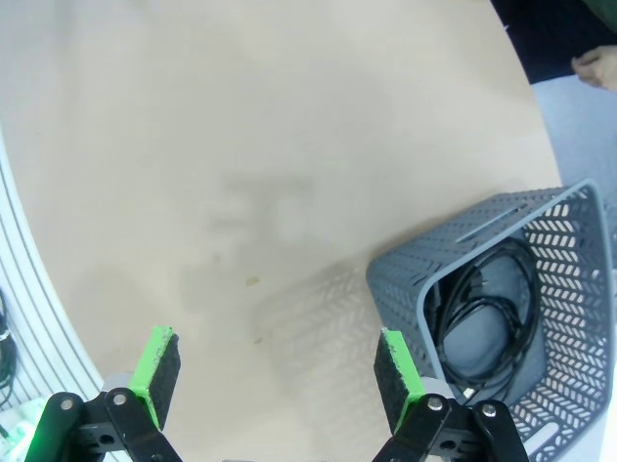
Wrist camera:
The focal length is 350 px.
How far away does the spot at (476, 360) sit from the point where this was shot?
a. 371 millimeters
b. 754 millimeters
a
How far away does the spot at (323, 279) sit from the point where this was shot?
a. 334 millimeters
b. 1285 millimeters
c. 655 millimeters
a
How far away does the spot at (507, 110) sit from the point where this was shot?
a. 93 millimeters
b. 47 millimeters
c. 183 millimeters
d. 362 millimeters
d
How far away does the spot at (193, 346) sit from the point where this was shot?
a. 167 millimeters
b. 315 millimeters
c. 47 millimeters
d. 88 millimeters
b
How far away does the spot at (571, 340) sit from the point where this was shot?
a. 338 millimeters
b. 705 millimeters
a
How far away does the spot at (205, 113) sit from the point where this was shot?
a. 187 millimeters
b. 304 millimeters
b
